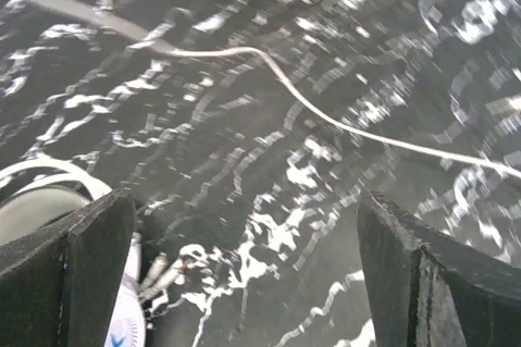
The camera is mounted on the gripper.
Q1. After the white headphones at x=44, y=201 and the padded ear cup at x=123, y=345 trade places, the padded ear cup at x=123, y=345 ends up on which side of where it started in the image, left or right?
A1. Left.

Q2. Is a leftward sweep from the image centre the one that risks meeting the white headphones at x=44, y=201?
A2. Yes.

